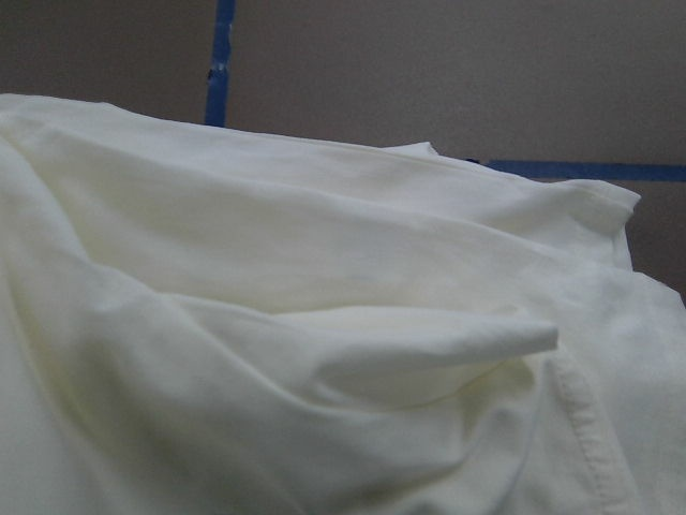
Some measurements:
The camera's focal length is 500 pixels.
Prompt: I'd like to know the distance between pixel [579, 464] and pixel [143, 453]. I need it in centimeters. No need to be exact. Answer in a sentence.
Response: Going straight from pixel [579, 464] to pixel [143, 453] covers 15 cm.

Prompt: Taking pixel [217, 493] as the reference, how far behind it is pixel [280, 279] in depth? I need it in centimeters. No need to be exact. Answer in a sentence.
Response: The depth of pixel [280, 279] exceeds that of pixel [217, 493] by 3 cm.

Prompt: Please tell me whether pixel [143, 469] or pixel [137, 104] is farther from the camera. Answer in a sentence.
Response: Of pixel [143, 469] and pixel [137, 104], the more distant from the viewpoint is pixel [137, 104].

Prompt: What depth would a depth sensor at the camera report for pixel [587, 137]? I need it in centimeters. No need to be exact. Answer in a sentence.
Response: The camera sees pixel [587, 137] at a depth of 26 cm.

Prompt: how far away is pixel [143, 453] from the camera in this shot
I need it in centimeters. No need to be exact. Answer in a sentence.
Response: In this image, the depth of pixel [143, 453] is roughly 16 cm.

Prompt: How far from the camera would you say pixel [579, 464] is? I need it in centimeters. No need to be exact. Answer in a sentence.
Response: From where the picture was taken, pixel [579, 464] is about 18 cm away.

Prompt: Calculate the distance from pixel [137, 104] to pixel [217, 493]. I need it in centimeters. No need to be exact. Answer in a sentence.
Response: The actual distance between pixel [137, 104] and pixel [217, 493] is close to 18 cm.

